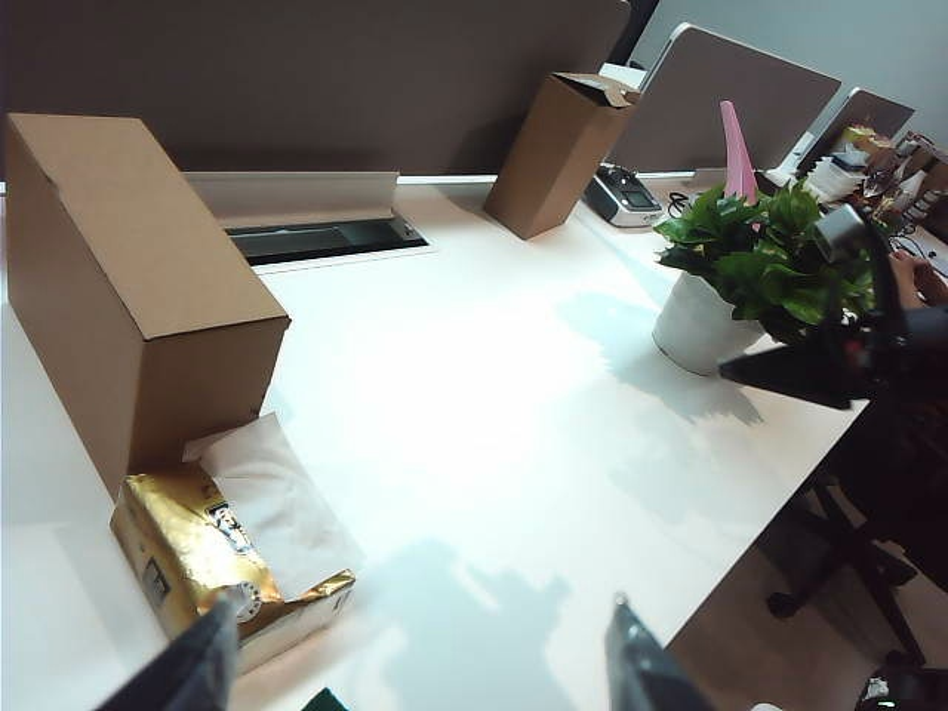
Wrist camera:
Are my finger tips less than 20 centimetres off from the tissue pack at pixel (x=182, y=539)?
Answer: no
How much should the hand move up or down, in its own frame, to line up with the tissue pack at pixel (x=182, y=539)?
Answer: 22.2 centimetres down
